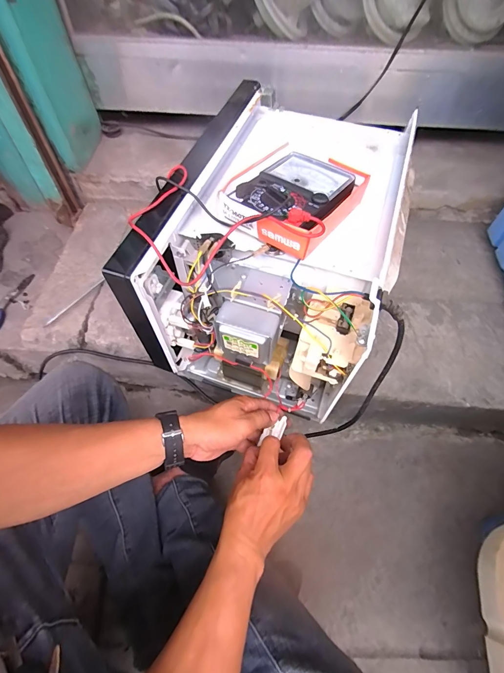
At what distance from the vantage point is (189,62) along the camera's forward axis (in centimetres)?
71.6

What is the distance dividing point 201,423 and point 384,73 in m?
0.775

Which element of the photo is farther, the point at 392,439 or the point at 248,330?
the point at 392,439

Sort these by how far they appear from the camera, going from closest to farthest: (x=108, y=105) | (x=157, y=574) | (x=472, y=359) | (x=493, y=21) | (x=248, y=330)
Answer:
(x=248, y=330), (x=157, y=574), (x=472, y=359), (x=493, y=21), (x=108, y=105)

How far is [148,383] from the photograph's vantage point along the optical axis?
2.469 feet

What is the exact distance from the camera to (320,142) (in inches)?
21.00

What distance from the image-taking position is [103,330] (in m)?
0.624

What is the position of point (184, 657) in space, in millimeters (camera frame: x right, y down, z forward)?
(-61, 287, 301)

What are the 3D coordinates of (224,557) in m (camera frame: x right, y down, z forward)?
(-0.029, 0.234, 0.356)

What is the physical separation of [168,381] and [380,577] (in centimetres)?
55.0

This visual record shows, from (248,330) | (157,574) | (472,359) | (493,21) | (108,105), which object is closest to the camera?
(248,330)

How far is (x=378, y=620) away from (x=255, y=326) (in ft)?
1.903

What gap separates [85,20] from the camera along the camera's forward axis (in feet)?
2.348

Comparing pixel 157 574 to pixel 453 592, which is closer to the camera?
pixel 157 574

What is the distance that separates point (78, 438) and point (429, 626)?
2.177 feet

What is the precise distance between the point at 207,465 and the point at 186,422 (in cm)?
27.6

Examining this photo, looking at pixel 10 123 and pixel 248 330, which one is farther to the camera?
pixel 10 123

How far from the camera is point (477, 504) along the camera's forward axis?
686 millimetres

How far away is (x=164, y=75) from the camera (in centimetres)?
75.2

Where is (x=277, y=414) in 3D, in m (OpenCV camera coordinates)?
(0.036, 0.110, 0.476)

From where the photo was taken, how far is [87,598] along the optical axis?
2.009 ft

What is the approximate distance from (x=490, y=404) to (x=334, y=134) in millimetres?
505

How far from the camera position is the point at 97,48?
702mm
